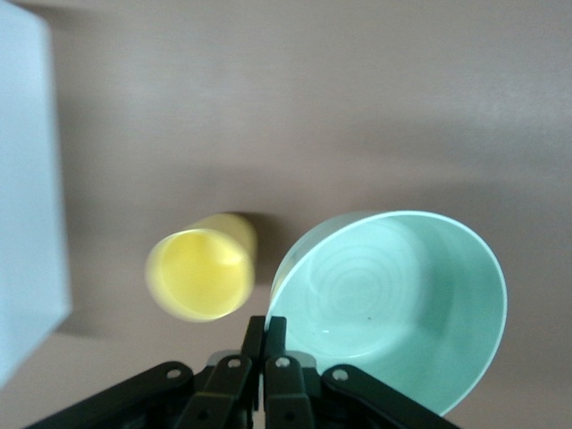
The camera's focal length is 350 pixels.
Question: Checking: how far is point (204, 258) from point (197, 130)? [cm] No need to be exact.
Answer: 12

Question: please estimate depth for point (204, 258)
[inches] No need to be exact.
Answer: 13

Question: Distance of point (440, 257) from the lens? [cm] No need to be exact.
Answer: 20

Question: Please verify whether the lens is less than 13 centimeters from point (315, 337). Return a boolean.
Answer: False

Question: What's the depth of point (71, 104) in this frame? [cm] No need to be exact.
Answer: 31

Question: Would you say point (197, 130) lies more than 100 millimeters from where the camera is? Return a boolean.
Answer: True

